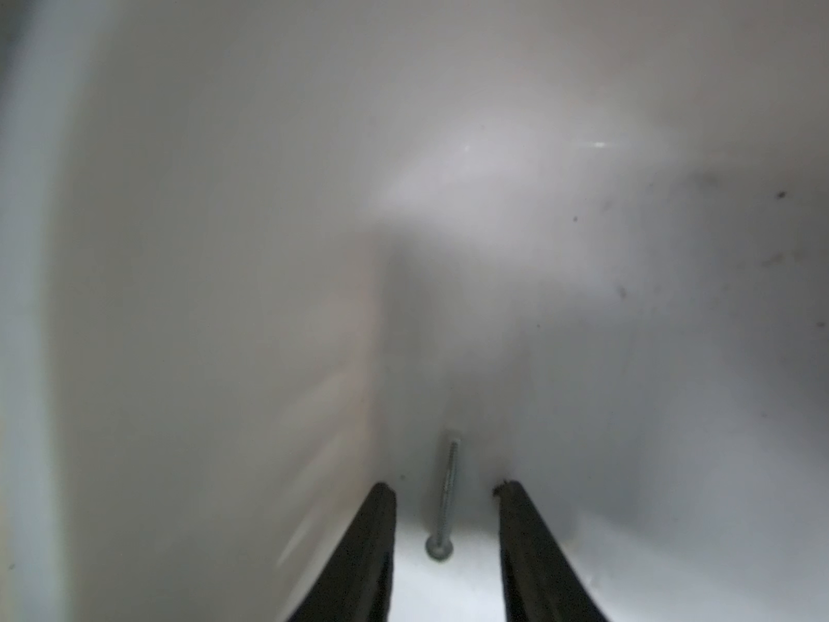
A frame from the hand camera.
Work out how far the screw @ (437,545) is from the camera's viewpoint. Measure in inches. A rough figure will do.
=> 4 inches.
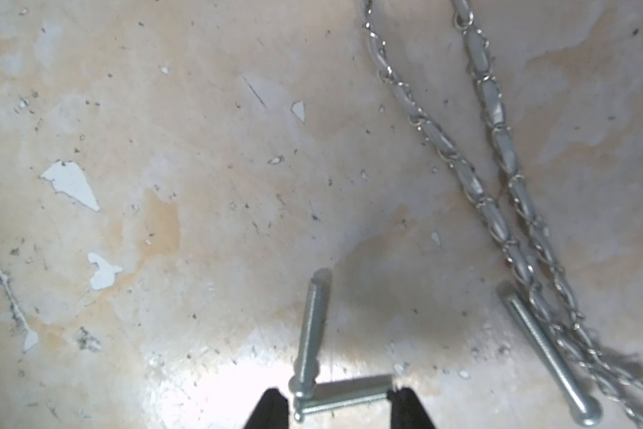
Work out how far the screw @ (300,386) is from the camera's viewpoint. Measure in inches. A rough figure will do.
=> 5 inches.
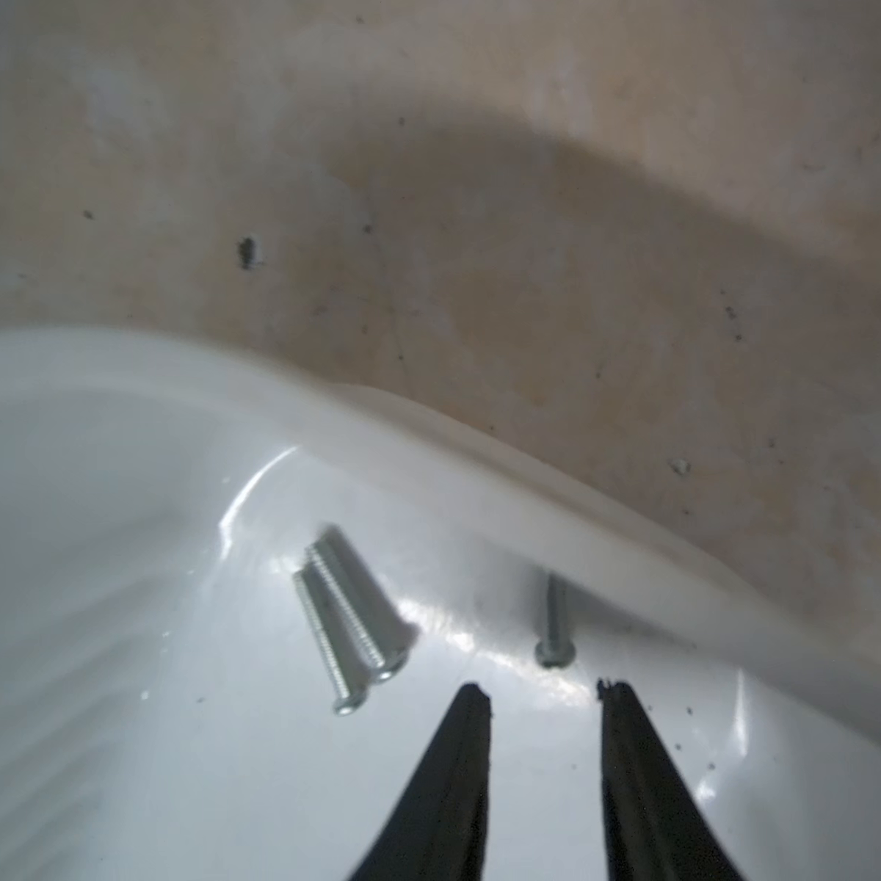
Work out how far the short screw @ (384,653) is from the camera's viewpoint. Measure in inches. A rough figure will do.
=> 5 inches.
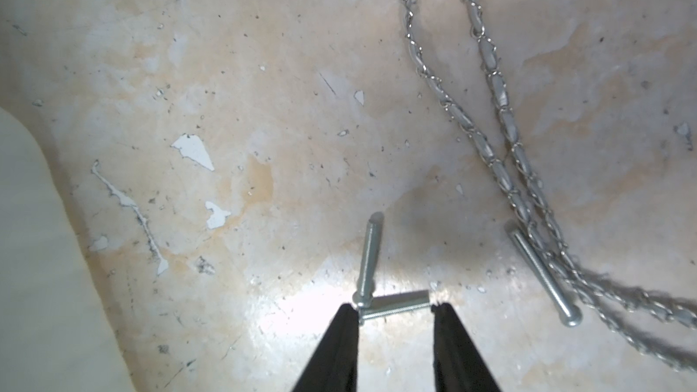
Work out how far the screw @ (567,310) is from the camera's viewpoint. Measure in inches. A rough figure will do.
=> 5 inches.
